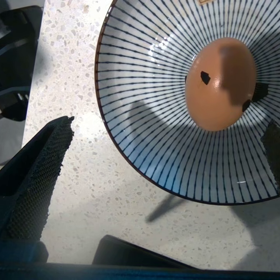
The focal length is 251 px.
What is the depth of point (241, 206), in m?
0.217
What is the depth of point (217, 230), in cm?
23.4
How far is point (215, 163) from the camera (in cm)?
19.8
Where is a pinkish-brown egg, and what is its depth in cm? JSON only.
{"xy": [220, 84], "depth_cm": 14.2}
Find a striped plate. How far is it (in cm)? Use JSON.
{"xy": [135, 163], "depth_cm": 19.2}
